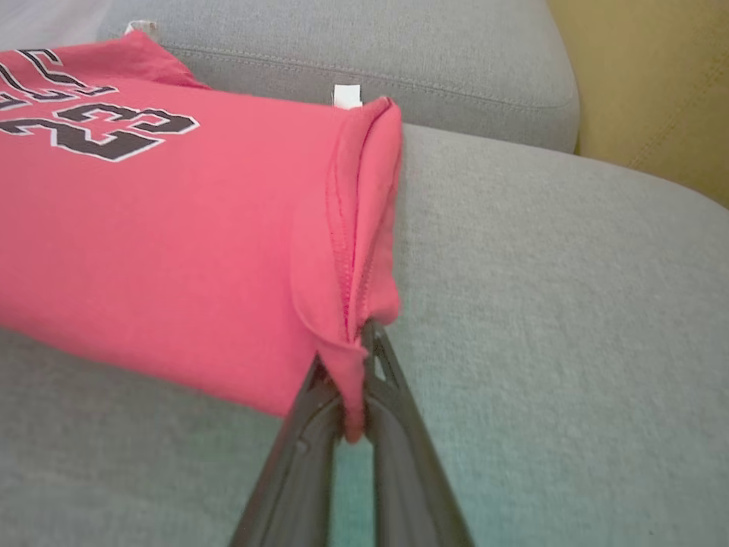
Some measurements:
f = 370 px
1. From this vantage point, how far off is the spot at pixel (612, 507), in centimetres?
14.0cm
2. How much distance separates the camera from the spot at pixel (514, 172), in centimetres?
26.8cm
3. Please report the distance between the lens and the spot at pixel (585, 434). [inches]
6.1in
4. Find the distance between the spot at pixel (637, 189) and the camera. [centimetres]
29.0cm
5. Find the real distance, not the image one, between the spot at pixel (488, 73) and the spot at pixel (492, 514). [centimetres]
40.4cm
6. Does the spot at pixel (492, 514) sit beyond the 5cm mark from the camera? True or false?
true
